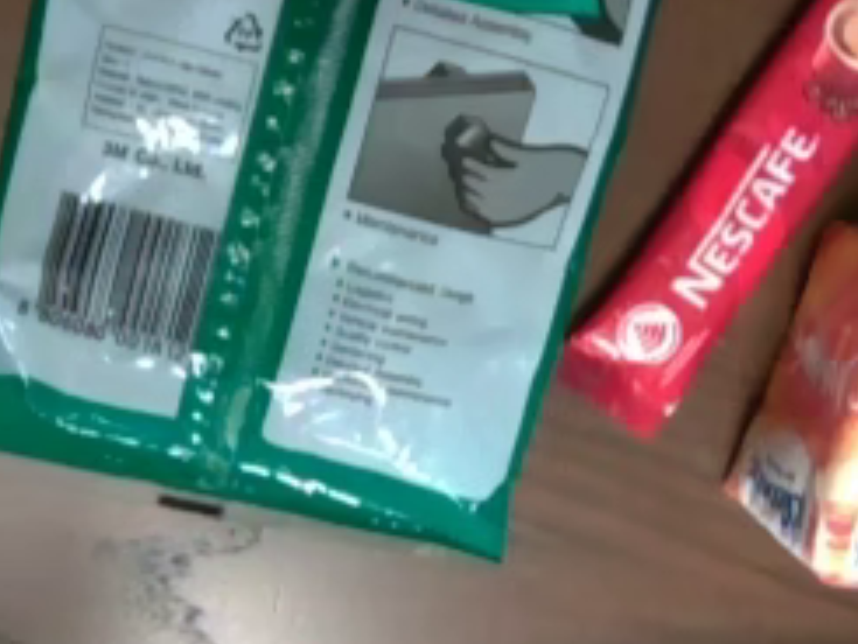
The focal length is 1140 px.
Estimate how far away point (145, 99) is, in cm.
24.9
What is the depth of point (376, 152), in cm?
24.9
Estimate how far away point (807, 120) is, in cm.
26.2
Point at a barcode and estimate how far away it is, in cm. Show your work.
Position in the image: (124, 253)
Edges: (48, 256), (200, 296)
Span in the image = √((200 - 48)² + (296 - 256)²) = 157 px
Real span ≈ 3.5 cm
Depth = focal length · real span / span in the image = 1140 · 3.5 / 157 = 25.4 cm
